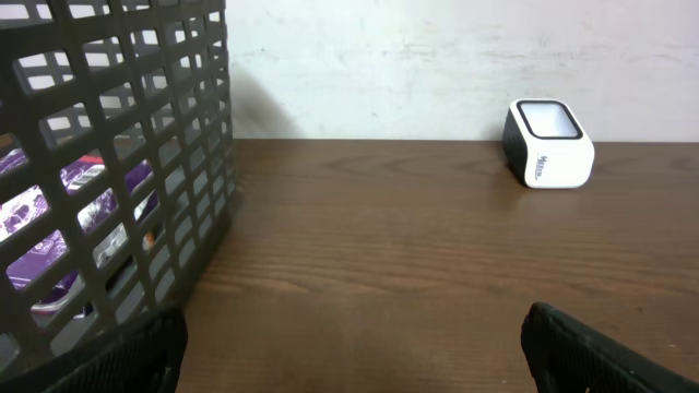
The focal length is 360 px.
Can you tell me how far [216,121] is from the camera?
1.045 ft

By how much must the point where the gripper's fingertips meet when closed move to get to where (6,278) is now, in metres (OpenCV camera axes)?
(-0.130, -0.003, 0.038)

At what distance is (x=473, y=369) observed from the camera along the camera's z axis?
0.845ft

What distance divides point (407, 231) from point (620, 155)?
0.42 metres

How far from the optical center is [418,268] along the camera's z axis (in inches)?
13.71

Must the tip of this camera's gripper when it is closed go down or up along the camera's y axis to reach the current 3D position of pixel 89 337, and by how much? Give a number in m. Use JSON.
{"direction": "down", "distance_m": 0.039}

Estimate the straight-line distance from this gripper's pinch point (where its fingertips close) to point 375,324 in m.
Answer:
0.21

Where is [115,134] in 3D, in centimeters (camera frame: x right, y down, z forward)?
(-12.5, -3.3, 18.4)

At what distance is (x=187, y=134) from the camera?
0.887 ft

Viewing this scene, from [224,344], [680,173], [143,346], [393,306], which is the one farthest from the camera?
[680,173]

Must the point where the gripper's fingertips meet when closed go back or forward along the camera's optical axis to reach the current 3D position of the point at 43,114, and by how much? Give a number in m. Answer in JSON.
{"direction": "forward", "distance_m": 0.044}

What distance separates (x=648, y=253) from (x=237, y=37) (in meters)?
0.59

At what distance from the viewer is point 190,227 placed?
11.30 inches

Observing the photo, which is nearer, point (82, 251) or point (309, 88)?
point (82, 251)

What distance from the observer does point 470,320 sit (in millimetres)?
295

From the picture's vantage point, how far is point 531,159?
450 mm

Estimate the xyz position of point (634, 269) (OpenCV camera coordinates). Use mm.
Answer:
(277, 71, 345)

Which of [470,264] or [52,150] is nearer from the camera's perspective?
[52,150]

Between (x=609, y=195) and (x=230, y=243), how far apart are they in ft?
1.57

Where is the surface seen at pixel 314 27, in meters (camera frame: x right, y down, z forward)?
(-0.057, -0.250, 0.521)

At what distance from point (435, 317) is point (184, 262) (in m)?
0.21

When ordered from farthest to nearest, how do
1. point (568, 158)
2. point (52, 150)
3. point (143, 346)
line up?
point (568, 158), point (52, 150), point (143, 346)

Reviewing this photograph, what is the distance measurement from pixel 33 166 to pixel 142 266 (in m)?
0.10

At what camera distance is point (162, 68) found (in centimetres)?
22.7

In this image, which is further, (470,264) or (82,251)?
(470,264)

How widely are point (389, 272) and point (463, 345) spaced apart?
0.311ft

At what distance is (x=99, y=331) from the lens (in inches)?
7.46
